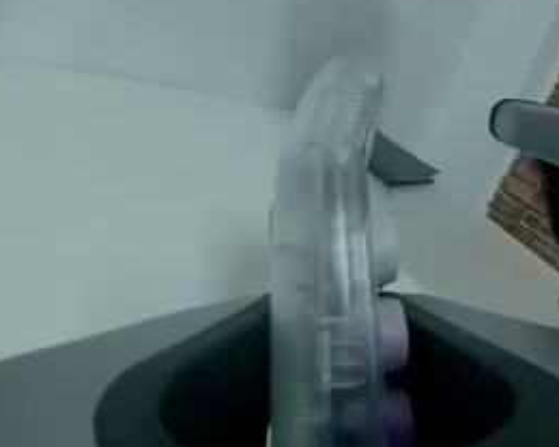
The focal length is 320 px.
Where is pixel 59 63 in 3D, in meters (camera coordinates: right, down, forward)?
(-0.287, -0.184, 0.346)

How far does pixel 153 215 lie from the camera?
9.32 inches

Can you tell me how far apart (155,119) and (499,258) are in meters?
0.465

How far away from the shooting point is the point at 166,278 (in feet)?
0.661

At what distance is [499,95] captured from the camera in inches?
27.64

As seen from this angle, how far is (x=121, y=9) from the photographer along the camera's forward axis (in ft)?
1.095

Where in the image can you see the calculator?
[334, 344]

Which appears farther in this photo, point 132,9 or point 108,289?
point 132,9

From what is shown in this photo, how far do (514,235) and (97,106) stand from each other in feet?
3.748

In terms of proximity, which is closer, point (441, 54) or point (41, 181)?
point (41, 181)

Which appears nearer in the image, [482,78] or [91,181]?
[91,181]

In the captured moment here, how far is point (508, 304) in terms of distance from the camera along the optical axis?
0.302 m

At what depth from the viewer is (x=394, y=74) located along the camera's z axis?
2.020 feet

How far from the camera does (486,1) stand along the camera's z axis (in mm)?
598

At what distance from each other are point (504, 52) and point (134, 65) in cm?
88.8

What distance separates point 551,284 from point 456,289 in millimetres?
220

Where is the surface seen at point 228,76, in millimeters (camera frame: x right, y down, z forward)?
(-83, -221, 463)

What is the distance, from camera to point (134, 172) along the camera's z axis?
0.865 ft
